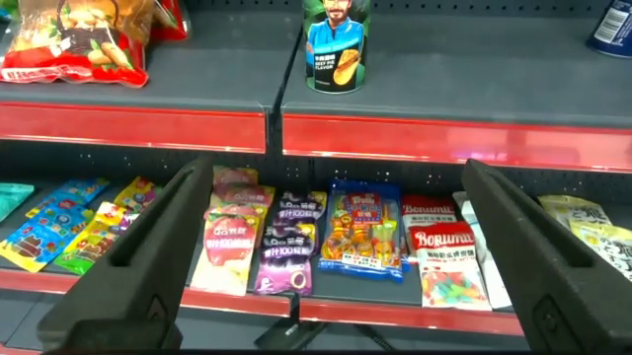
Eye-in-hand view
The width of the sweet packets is 15 cm.
